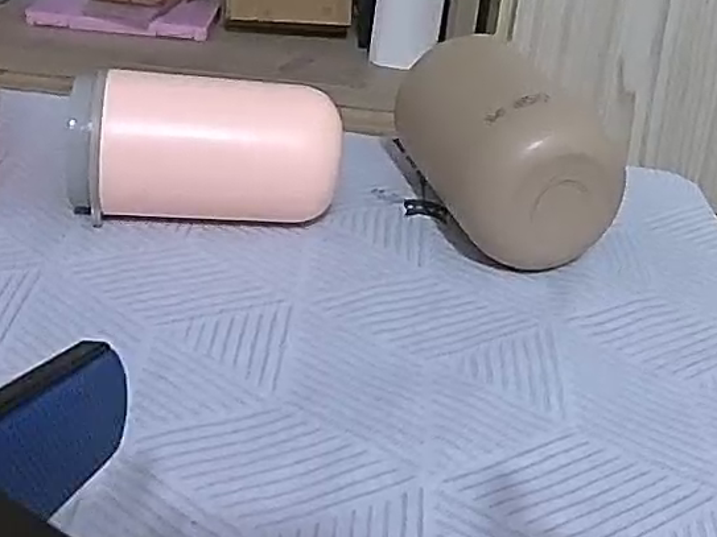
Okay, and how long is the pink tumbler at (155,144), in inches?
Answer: 4.5 in
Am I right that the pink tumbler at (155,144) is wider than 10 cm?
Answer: no
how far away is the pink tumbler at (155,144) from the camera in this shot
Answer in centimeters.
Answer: 39.4 cm
